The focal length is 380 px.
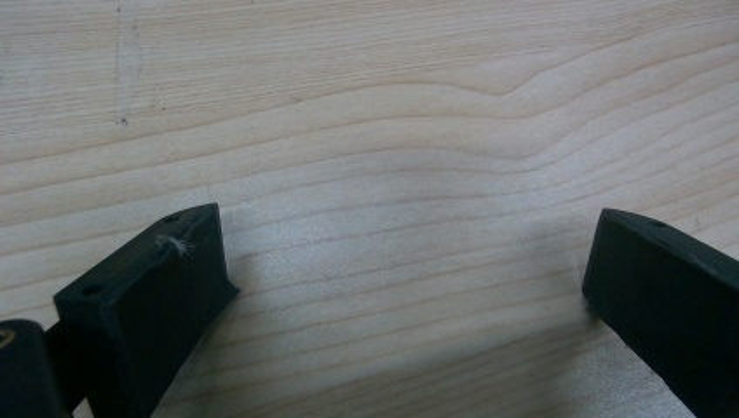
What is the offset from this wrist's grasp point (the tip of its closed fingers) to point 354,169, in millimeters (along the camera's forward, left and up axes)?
(0, 14, 19)

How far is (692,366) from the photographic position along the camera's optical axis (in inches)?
2.39

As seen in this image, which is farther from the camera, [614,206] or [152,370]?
[614,206]

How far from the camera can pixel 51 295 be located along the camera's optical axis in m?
0.098

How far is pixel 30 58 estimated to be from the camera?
13.3 centimetres

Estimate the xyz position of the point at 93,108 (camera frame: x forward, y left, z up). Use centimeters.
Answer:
(12.4, 9.1, 3.3)

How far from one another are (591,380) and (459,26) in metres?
0.121

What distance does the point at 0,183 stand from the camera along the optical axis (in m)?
0.112

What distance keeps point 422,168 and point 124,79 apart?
0.349ft

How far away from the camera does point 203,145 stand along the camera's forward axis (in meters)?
0.118

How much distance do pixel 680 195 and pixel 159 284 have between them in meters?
0.135

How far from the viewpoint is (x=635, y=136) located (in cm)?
11.8

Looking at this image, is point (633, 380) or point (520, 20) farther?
point (520, 20)

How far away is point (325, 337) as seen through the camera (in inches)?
3.69

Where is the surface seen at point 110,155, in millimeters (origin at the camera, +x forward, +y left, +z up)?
(116, 80, 17)

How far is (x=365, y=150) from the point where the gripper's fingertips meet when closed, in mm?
28

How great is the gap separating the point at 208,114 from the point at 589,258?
0.390 feet

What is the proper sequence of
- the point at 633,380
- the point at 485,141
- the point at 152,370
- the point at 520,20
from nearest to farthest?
1. the point at 152,370
2. the point at 633,380
3. the point at 485,141
4. the point at 520,20

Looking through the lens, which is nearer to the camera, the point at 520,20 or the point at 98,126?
the point at 98,126

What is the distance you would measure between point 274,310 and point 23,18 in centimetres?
15.1

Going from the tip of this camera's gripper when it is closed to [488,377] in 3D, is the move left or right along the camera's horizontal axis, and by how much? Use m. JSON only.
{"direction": "right", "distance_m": 0.019}

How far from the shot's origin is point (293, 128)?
0.395 feet

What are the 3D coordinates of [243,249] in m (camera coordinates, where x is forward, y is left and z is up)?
(0.103, 0.035, -0.011)

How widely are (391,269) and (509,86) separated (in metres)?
0.076

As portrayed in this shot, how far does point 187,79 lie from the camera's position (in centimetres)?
12.9

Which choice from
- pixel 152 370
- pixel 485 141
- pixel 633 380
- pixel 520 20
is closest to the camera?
pixel 152 370

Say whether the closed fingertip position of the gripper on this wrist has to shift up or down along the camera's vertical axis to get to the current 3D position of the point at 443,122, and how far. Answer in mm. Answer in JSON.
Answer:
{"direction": "up", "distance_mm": 35}
